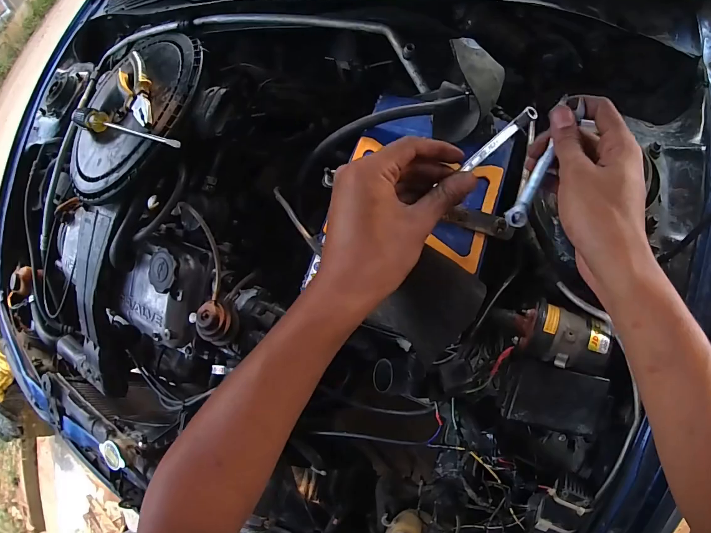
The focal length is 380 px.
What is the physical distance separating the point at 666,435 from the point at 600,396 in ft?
0.52

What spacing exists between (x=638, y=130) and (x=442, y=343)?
0.34 meters

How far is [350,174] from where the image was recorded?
0.851 ft

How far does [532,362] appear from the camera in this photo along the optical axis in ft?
1.15

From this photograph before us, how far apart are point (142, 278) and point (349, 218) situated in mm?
423

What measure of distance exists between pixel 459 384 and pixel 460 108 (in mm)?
280

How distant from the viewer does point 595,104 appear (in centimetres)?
22.8

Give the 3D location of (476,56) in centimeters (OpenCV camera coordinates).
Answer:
(11.1, -21.4, 33.2)

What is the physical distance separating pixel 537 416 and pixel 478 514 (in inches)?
11.34

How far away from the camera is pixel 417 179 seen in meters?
0.30

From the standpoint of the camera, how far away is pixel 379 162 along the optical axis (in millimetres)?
260

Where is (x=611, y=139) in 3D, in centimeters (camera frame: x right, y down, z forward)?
(17.7, -9.3, 21.6)

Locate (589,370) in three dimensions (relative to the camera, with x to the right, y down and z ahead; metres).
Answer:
(0.234, 0.111, 0.329)

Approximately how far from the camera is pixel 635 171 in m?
0.20

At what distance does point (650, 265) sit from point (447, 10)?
0.40 m

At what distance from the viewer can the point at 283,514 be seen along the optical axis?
1.402 feet

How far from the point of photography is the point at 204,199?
502 mm

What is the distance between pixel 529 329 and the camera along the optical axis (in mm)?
349
